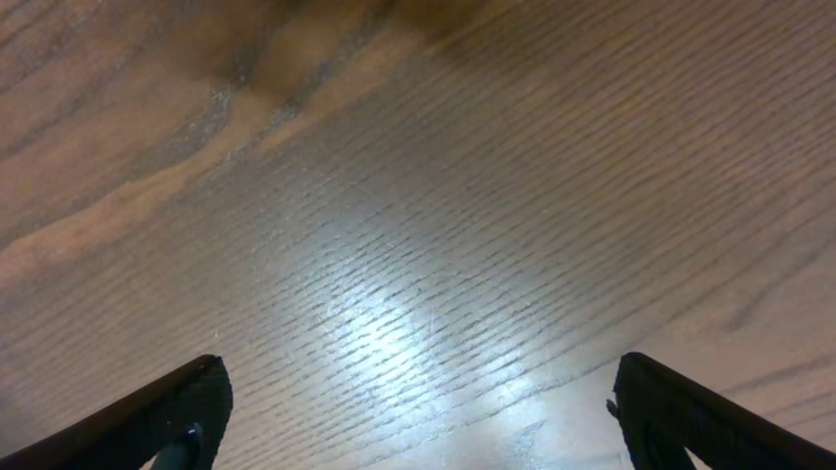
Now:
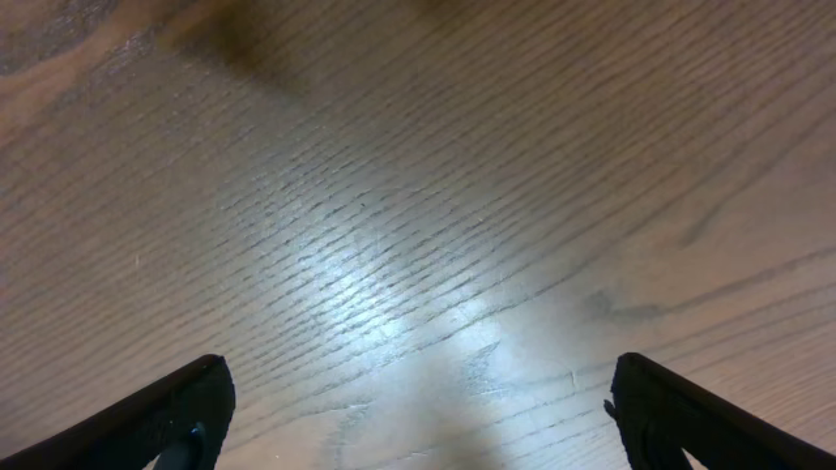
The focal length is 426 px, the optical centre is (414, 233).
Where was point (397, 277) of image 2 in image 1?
[448, 355]
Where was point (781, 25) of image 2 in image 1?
[812, 130]
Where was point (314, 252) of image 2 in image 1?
[372, 331]
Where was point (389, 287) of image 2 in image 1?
[441, 365]
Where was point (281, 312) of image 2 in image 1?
[339, 385]
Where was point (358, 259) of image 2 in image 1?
[413, 337]
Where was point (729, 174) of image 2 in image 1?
[772, 263]
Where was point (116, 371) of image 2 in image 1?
hidden
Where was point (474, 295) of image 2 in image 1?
[521, 374]
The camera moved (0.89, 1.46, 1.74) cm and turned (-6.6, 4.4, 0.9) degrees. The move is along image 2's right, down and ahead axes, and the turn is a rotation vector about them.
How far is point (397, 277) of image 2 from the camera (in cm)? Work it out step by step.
In image 1: (448, 355)
Lens distortion: small
Without the rotation = (448, 355) rotated by (6.6, -4.4, -0.9) degrees = (416, 303)
Shift in y = 303 - 277 = 26 px
Pixels from centre = 303 - 233 = 70 px
Depth = (focal length × move down - pixels from centre × move ahead) / shift = (426 × 1.46 - 70 × 1.74) / 26 = (621.96 - 121.8) / 26 = 500.16 / 26 = 19.2 cm
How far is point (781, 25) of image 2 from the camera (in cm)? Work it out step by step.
In image 1: (812, 130)
Lens distortion: small
Without the rotation = (812, 130) rotated by (6.6, -4.4, -0.9) degrees = (765, 79)
Shift in y = 79 - 25 = 54 px
Pixels from centre = 79 - 233 = -154 px
Depth = (focal length × move down - pixels from centre × move ahead) / shift = (426 × 1.46 - (-154) × 1.74) / 54 = (621.96 - (-267.96)) / 54 = 889.92 / 54 = 16.5 cm
